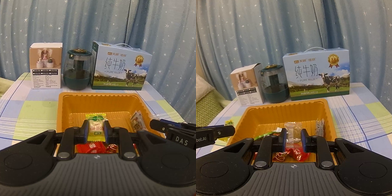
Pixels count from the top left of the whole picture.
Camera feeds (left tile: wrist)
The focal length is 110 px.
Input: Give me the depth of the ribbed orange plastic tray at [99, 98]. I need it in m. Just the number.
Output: 0.36
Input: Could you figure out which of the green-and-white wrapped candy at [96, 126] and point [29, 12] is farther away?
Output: point [29, 12]
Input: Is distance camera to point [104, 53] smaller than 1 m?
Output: yes
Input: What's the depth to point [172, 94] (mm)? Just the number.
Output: 786
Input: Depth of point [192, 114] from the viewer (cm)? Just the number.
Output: 84
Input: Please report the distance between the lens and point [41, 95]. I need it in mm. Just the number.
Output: 414
